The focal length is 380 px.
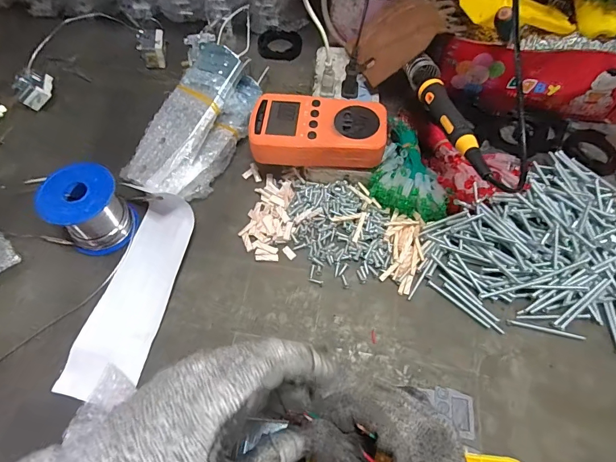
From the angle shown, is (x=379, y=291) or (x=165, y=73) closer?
(x=379, y=291)

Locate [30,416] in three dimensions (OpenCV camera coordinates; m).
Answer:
(-0.213, 0.143, 0.289)

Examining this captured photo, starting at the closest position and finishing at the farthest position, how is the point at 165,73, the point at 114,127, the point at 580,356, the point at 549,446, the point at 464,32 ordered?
the point at 549,446 → the point at 580,356 → the point at 464,32 → the point at 114,127 → the point at 165,73

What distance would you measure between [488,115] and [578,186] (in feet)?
0.391

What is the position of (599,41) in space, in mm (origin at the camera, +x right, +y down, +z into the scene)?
(315, -205, 409)

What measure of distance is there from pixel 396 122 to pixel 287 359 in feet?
0.990

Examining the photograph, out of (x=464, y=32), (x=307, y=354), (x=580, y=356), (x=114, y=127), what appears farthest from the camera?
(x=114, y=127)

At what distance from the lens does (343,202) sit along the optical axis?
0.381 metres

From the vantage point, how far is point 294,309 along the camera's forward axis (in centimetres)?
33.6

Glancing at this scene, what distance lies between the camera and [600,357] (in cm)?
31.5

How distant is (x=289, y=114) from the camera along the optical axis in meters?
0.361

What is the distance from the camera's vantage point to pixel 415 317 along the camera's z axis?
13.13 inches

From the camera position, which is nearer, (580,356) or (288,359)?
(288,359)

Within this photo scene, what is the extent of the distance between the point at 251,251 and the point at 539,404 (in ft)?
0.887

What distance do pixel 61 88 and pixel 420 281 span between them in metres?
0.475

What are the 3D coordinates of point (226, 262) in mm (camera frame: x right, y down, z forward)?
(-77, 29, 354)

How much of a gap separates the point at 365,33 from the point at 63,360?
17.21 inches

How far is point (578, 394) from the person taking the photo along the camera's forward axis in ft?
0.997

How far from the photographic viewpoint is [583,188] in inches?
14.71

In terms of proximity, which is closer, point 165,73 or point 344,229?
point 344,229

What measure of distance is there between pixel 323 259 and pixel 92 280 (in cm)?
21.3

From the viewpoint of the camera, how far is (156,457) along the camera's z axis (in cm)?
17.1

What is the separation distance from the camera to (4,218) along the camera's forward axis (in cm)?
37.2
